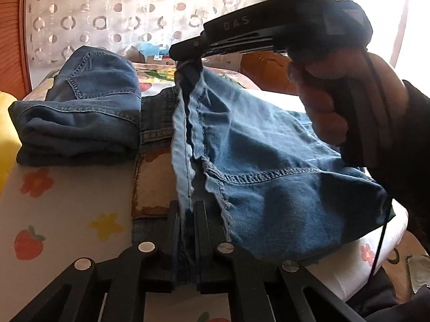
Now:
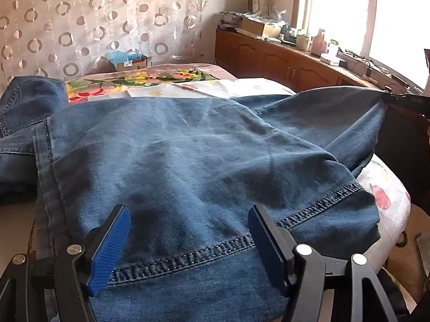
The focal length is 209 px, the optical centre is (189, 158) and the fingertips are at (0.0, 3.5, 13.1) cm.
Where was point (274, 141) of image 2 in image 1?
[317, 150]
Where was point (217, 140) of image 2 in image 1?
[280, 138]
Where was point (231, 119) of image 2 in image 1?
[287, 125]
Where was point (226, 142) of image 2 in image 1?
[286, 141]
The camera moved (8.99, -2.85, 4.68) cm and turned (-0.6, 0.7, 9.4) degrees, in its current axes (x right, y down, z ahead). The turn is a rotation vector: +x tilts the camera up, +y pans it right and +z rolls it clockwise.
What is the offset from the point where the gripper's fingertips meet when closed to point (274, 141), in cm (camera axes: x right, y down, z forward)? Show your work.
Match in image 1: (317, 150)
Lens distortion: too large to triangulate
Estimated depth ≈ 22.0 cm
Right of the camera ≈ 9.6 cm
Down from the camera ≈ -2.0 cm
Offset = (right, down, depth) − fingertips = (9.6, -2.0, 22.0) − (0.0, 3.5, 13.1) = (9.6, -5.5, 8.9) cm
Would the fingertips close on that exact spot? no
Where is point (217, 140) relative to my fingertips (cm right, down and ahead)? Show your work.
Match in image 1: (280, 138)
Lens distortion: too large to triangulate
Estimated depth ≈ 21.5 cm
Right of the camera = (x − centre x) × depth ÷ focal length = (217 − 189) × 21.5 ÷ 209 = 2.9 cm
Down from the camera = (y − centre y) × depth ÷ focal length = (140 − 158) × 21.5 ÷ 209 = -1.9 cm
Offset = (right, down, depth) − fingertips = (2.9, -1.9, 21.5) − (0.0, 3.5, 13.1) = (2.9, -5.4, 8.4) cm
Would the fingertips close on that exact spot? no
